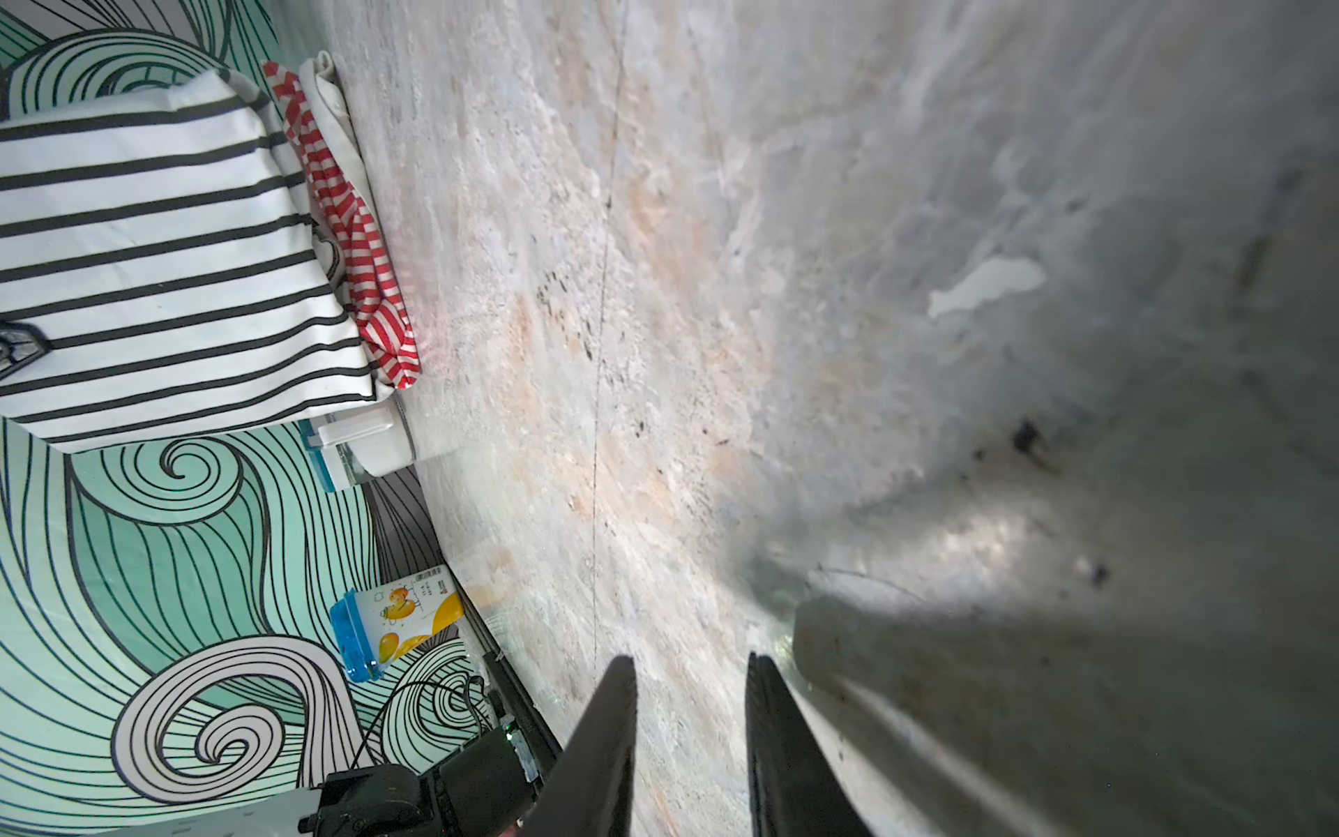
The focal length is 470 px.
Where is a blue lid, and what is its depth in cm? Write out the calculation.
Location: (356, 649)
Opposite edges: (339, 601), (367, 680)
Size in the image = √((367 − 339)² + (680 − 601)²) = 84 px
Real size ≈ 8.4 cm
Depth = focal length × real size / size in the image = 470 × 8.4 / 84 = 47.0 cm
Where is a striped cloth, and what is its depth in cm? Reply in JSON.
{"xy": [369, 274], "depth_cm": 29.9}
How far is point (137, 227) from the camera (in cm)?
25.8
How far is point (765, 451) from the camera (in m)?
0.083
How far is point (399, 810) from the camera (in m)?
0.316
